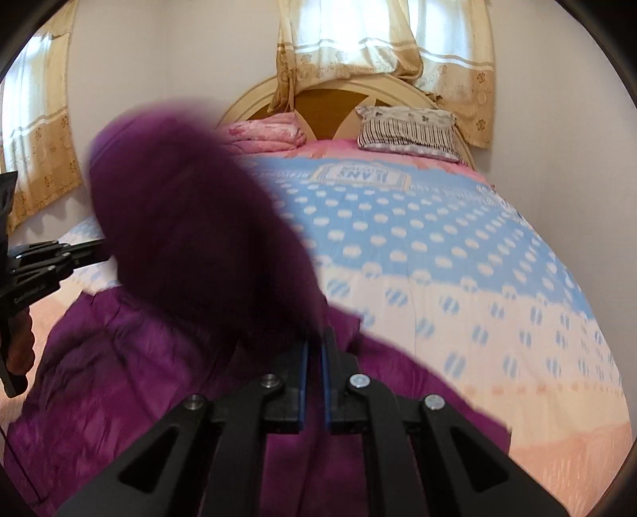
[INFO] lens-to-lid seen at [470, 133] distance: Not in this picture
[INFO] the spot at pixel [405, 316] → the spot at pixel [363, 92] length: 145 cm
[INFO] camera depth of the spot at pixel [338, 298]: 29 cm
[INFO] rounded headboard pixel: [330, 89]
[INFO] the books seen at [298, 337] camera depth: Not visible
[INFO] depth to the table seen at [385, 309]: Not in frame
